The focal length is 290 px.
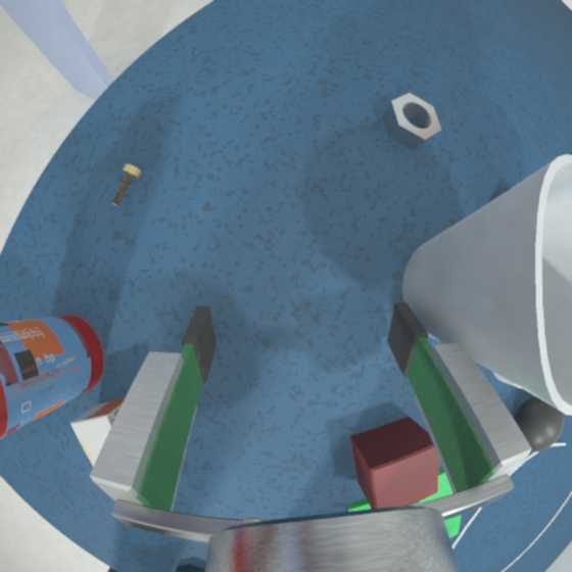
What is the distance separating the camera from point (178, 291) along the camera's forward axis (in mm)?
149

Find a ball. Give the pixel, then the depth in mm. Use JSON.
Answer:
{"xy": [539, 423], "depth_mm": 127}

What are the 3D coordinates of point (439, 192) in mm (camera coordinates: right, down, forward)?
(100, -61, 161)

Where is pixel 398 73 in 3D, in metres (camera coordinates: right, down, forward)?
(0.085, -0.161, 0.162)

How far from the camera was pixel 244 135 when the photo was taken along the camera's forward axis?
15.3 centimetres

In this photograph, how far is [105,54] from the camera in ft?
2.987

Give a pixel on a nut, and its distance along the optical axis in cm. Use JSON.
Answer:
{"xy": [417, 114], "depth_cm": 15.4}

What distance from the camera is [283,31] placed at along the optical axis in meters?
0.157

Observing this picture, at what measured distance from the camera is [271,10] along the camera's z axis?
0.157 meters

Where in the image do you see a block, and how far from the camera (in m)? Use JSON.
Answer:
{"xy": [395, 464], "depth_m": 0.115}

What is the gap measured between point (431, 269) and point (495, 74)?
0.823 feet

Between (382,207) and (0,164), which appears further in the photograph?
(0,164)

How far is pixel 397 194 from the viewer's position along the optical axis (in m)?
0.159

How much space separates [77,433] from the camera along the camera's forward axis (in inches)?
4.39

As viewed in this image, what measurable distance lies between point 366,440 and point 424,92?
24.2 centimetres

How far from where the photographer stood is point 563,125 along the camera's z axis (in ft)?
0.582

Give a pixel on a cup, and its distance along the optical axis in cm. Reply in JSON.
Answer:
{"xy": [503, 284], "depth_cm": 6.6}

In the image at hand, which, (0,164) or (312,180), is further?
(0,164)

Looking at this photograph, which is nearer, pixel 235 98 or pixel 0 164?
pixel 235 98

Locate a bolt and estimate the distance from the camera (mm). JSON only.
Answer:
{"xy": [127, 182], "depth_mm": 141}

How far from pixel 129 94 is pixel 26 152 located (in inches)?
57.97

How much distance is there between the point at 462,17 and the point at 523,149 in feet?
0.592
